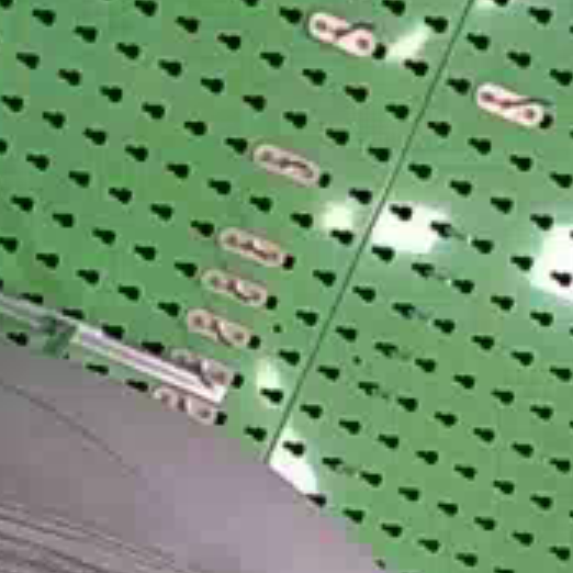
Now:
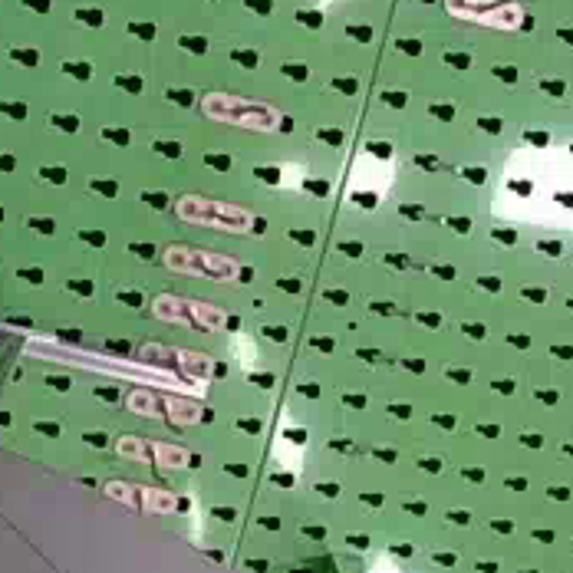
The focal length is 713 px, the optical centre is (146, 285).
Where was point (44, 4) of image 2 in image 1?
[134, 53]
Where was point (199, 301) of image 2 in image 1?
[227, 319]
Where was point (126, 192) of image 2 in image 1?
[179, 218]
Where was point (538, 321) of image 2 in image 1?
[523, 381]
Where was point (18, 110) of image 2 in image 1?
[99, 136]
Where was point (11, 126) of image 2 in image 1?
[91, 149]
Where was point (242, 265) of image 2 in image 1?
[269, 293]
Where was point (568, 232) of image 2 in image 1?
[559, 307]
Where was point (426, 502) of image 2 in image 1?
[402, 526]
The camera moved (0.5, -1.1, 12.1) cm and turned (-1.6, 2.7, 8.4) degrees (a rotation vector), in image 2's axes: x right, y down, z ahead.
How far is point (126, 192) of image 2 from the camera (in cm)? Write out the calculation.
In image 1: (179, 218)
Lens distortion: small
Without the rotation = (179, 218) rotated by (1.6, -2.7, -8.4) degrees = (134, 196)
Shift in x = 134 - 126 = 8 px, too small to triangulate
Depth ~ 71.5 cm
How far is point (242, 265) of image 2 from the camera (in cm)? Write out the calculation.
In image 1: (269, 293)
Lens distortion: small
Without the rotation = (269, 293) rotated by (1.6, -2.7, -8.4) degrees = (233, 258)
Shift in x = 233 - 242 = -9 px, too small to triangulate
Depth ~ 73.2 cm
